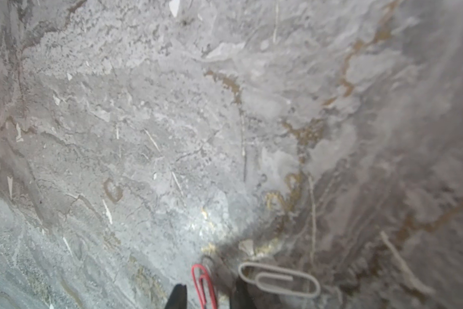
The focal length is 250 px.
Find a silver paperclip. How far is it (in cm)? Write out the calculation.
Position in the image: (277, 274)
Edges: (238, 272), (320, 289)
Span in pixels = sqrt((320 - 238)**2 + (289 - 272)**2) = 84 px
Real span ~ 2.9 cm
Depth = focal length * real span / span in pixels = 250 * 2.9 / 84 = 8.6 cm
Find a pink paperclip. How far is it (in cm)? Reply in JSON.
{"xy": [204, 278], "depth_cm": 10.7}
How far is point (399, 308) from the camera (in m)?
0.070
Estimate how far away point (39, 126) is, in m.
0.167
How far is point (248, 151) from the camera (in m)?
0.088
